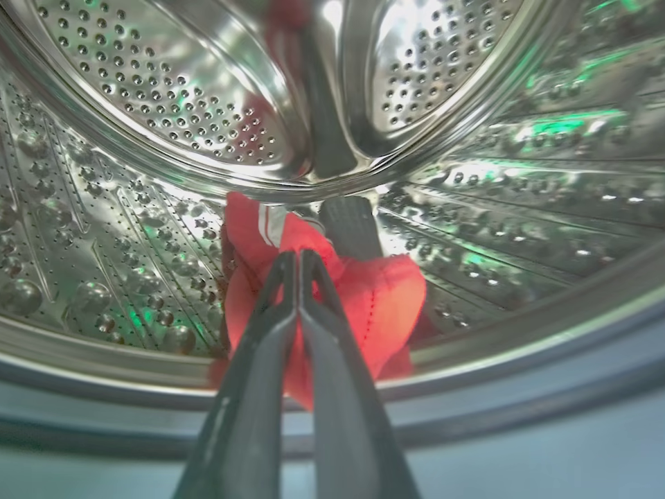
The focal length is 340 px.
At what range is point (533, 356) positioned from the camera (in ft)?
0.569

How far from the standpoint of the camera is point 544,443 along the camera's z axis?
15.4 centimetres

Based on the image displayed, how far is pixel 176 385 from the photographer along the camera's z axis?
17.7 centimetres

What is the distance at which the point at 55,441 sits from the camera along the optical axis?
0.417 feet

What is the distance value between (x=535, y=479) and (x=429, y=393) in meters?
0.057

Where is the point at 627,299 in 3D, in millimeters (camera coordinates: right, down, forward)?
(132, 22, 158)

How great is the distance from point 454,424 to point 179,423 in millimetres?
138

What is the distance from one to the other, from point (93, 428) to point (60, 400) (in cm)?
1.9

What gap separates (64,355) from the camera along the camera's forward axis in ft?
0.487

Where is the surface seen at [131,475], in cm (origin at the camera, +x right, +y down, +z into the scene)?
(-8.6, 9.7, 13.9)

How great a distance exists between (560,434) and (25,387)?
22.8 centimetres

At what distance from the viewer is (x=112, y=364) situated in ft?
0.537

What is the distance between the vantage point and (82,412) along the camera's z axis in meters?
0.142

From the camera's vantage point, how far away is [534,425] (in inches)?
6.27

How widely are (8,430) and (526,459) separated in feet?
0.695

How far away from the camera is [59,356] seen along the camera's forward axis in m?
0.147

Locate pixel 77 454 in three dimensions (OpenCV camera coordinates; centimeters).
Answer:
(-10.4, 8.5, 13.0)
